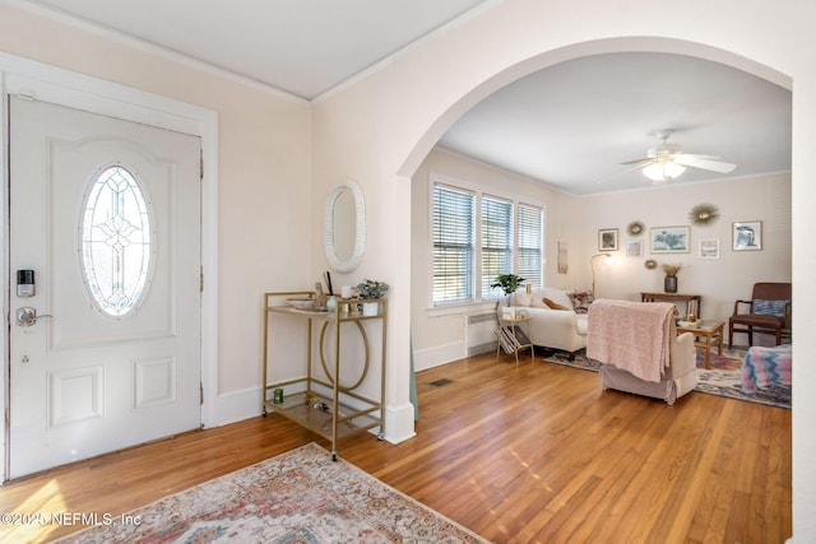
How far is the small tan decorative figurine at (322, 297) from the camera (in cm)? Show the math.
Edges: (320, 282), (319, 309)
Physical span ~ 21.8 cm
Span in pixels = sqrt((320 - 319)**2 + (309 - 282)**2) = 27 px
Focal length ~ 400 px
Depth = focal length * physical span / span in pixels = 400 * 21.8 / 27 = 323.0 cm
